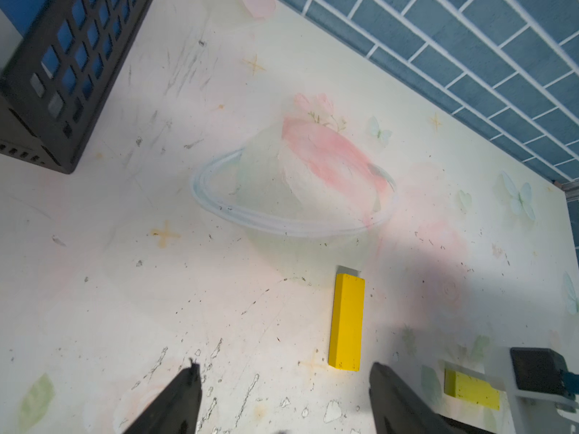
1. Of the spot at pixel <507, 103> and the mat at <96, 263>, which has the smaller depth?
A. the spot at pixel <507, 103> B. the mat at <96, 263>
B. the mat at <96, 263>
